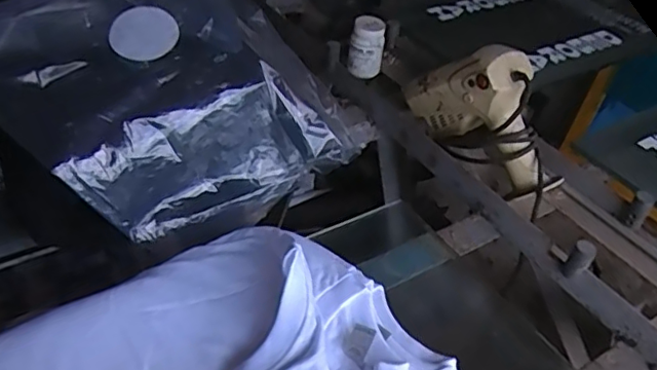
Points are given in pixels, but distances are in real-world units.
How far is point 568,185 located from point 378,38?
1.468 feet

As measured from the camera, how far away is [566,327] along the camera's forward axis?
2.906 ft

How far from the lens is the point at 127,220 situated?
0.756 m

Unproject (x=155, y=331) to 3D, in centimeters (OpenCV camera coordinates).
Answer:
(-18.1, 15.3, 62.0)

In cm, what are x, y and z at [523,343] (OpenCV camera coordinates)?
(52.7, 42.9, 160.2)

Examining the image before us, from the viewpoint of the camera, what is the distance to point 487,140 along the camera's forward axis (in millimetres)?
874

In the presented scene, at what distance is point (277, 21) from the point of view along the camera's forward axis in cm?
142.2

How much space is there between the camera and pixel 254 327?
2.064 ft

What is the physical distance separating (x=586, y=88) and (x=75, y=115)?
7.657 ft

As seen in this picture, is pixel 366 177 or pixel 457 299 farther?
pixel 366 177

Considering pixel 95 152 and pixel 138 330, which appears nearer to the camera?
pixel 138 330

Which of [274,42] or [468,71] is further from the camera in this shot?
[274,42]

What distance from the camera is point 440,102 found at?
94.7 cm

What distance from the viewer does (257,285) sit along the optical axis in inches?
26.79

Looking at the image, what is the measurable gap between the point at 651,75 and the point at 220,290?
2.078m

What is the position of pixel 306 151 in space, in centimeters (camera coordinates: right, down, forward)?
(-3.3, -5.0, 89.5)

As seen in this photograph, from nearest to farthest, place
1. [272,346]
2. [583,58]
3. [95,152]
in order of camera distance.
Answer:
[272,346] → [95,152] → [583,58]

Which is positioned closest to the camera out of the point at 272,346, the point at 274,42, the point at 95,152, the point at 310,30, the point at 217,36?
the point at 272,346

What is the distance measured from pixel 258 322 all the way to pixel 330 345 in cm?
8.1

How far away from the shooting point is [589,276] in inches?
28.42

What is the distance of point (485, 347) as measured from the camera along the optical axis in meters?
1.645

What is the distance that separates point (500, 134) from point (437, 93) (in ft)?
0.453

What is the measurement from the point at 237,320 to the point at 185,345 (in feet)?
0.202
